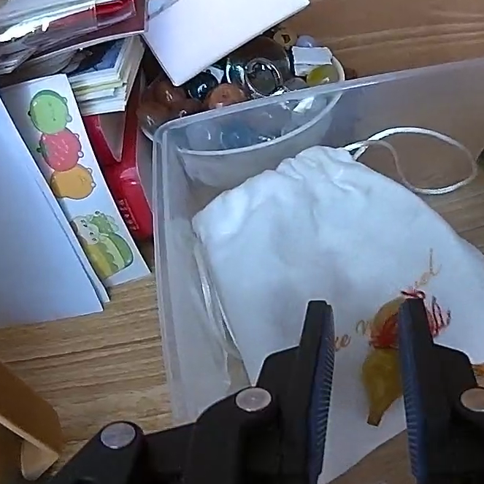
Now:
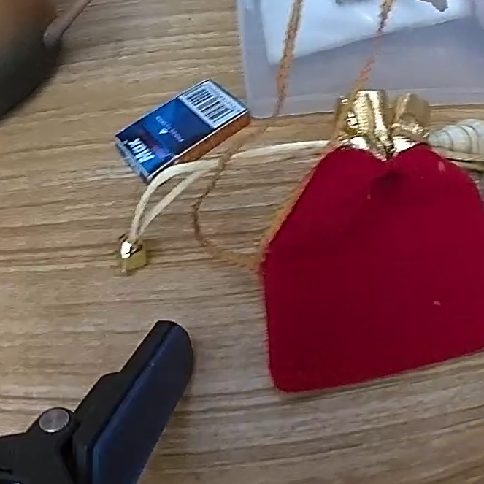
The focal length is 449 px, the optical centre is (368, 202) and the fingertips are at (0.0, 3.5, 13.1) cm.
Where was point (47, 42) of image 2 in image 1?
[29, 477]
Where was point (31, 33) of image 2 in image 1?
[9, 481]
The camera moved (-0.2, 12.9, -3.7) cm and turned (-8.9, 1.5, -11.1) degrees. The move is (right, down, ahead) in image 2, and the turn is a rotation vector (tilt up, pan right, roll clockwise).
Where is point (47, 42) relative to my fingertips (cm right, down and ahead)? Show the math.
In image 1: (29, 477)
Lens distortion: too large to triangulate
Depth by eye ~ 15.2 cm
Right of the camera ~ -14.2 cm
Down from the camera ~ -7.1 cm
From the fingertips = (right, down, depth) - fingertips = (-14.2, -7.1, 15.2) - (0.0, 3.5, 13.1) = (-14.2, -10.6, 2.1) cm
If I closed now, would that point be between the fingertips? no
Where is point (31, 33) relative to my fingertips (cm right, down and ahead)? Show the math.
In image 1: (9, 481)
Lens distortion: too large to triangulate
Depth by eye ~ 14.0 cm
Right of the camera ~ -14.3 cm
Down from the camera ~ -7.2 cm
From the fingertips = (right, down, depth) - fingertips = (-14.3, -7.2, 14.0) - (0.0, 3.5, 13.1) = (-14.3, -10.7, 0.9) cm
If I closed now, would that point be between the fingertips? no
